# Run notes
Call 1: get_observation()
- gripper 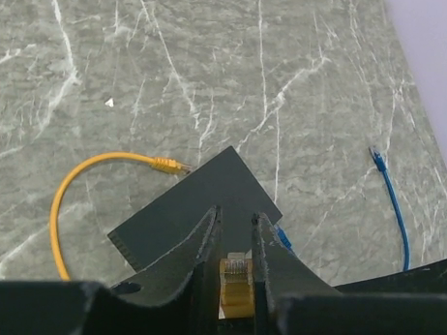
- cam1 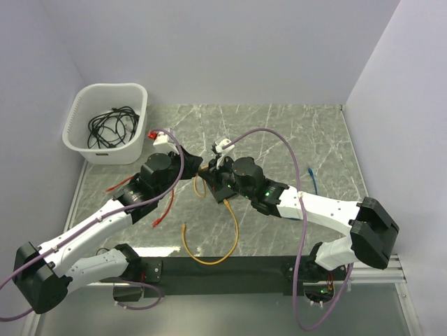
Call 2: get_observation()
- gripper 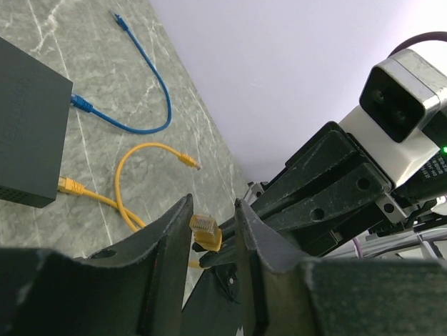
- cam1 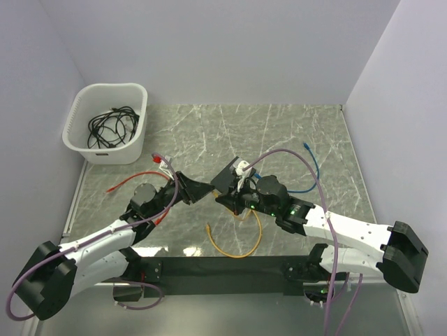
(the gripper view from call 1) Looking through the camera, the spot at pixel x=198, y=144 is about 43.2 cm away.
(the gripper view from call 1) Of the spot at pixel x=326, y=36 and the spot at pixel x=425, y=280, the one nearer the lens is the spot at pixel x=425, y=280.
